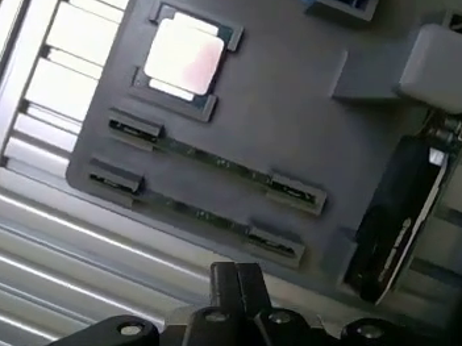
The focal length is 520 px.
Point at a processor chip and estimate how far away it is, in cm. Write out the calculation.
Location: (187, 46)
Edge pixels: (170, 94), (197, 20)
Size in pixels = sqrt((197 - 170)**2 + (94 - 20)**2) = 79 px
True size ~ 4.9 cm
Distance from the camera = focal length * true size / size in pixels = 520 * 4.9 / 79 = 32.3 cm
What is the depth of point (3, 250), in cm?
35.8
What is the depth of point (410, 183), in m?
0.271
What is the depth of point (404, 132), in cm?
33.4
